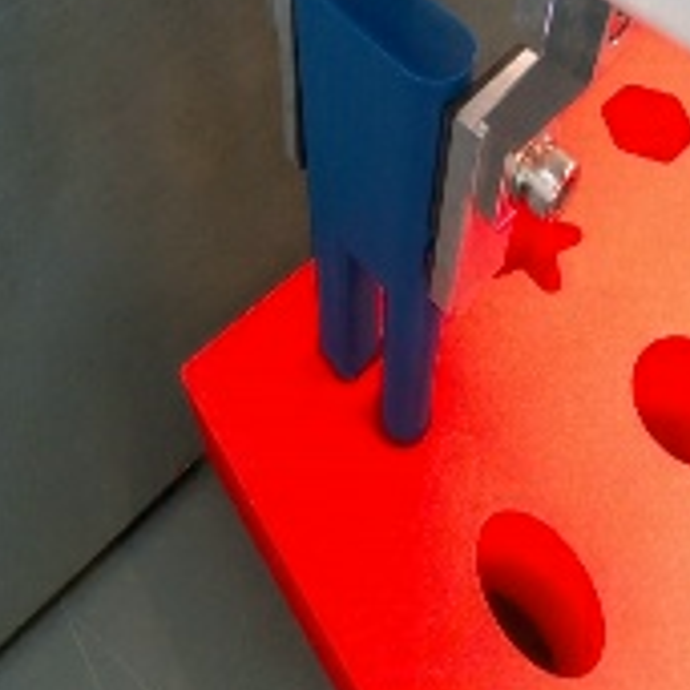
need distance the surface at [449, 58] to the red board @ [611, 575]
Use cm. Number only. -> 11.3
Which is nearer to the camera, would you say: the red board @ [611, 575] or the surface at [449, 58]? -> surface at [449, 58]
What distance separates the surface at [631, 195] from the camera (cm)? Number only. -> 22.7
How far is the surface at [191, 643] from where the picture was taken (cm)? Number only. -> 21.3
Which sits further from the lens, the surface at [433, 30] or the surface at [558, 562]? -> surface at [558, 562]
